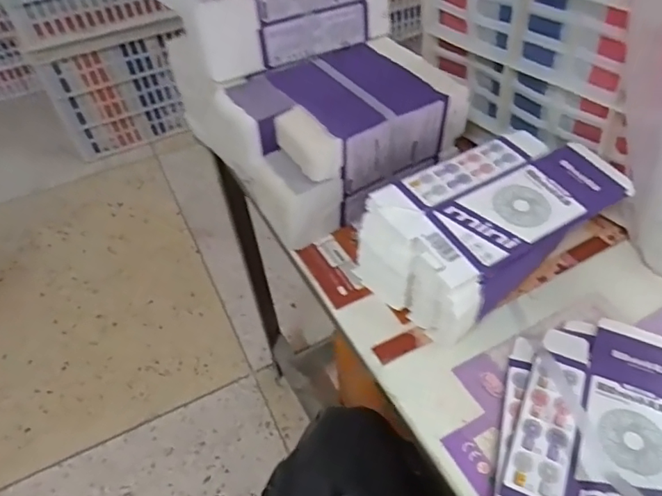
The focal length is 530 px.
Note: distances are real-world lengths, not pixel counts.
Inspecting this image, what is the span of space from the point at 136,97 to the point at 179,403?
1.102 metres

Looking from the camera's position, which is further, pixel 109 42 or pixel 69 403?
pixel 109 42

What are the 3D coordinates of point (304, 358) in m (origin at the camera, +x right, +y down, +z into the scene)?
(-0.057, 0.247, 1.176)

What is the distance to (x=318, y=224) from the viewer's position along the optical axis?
55.4 centimetres

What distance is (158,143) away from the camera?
1.903 m

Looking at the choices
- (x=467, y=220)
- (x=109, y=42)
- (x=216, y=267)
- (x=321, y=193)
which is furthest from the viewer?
(x=109, y=42)

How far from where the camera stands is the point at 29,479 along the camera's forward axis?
1.142 metres

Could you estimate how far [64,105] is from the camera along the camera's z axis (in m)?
1.751

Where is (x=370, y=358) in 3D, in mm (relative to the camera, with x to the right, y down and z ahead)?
(35, 97, 461)

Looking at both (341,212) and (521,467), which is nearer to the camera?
(521,467)

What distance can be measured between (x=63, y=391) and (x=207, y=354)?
33.9 centimetres

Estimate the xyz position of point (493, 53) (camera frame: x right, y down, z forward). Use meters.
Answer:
(0.179, -0.214, 0.571)

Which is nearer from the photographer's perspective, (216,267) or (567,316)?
(567,316)

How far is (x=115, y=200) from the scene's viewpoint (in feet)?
5.707

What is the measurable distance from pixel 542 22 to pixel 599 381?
33.9cm

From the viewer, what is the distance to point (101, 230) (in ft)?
5.428

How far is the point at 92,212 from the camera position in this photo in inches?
67.30

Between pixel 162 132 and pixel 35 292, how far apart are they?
0.725 metres

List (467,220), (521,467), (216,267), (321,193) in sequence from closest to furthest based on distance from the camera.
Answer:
(521,467) → (467,220) → (321,193) → (216,267)

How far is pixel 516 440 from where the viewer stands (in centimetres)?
39.5

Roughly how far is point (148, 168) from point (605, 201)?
5.356ft

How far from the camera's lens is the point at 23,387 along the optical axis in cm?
128.5

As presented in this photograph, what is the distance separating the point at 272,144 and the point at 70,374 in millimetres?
1038
